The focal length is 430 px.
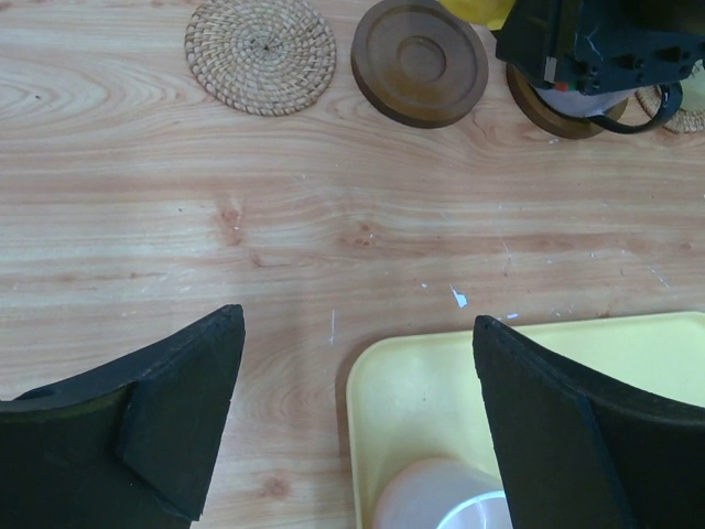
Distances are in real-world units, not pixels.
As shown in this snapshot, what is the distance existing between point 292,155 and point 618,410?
0.894 ft

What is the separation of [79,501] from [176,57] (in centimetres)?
31.2

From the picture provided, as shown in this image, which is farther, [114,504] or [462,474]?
[462,474]

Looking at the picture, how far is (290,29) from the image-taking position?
1.047 ft

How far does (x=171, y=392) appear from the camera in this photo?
0.093 m

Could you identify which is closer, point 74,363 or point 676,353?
point 74,363

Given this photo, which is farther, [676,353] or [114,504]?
[676,353]

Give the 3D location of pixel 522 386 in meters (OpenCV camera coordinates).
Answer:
(0.039, 0.028, 0.103)

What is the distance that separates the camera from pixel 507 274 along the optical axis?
319mm

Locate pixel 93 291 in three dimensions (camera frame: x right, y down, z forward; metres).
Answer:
(-0.164, 0.014, 0.262)

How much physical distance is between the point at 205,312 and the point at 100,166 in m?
0.118

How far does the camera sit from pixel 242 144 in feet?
0.982

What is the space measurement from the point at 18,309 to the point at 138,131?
132 mm

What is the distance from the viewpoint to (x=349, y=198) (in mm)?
307

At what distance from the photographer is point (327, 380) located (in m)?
0.279

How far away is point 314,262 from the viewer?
29.3cm

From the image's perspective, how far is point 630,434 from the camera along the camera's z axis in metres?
0.062

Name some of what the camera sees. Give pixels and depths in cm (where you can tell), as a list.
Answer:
- yellow tray [573,353]
- empty dark brown coaster [419,75]: 33.0 cm
- table [133,220]: 27.5 cm
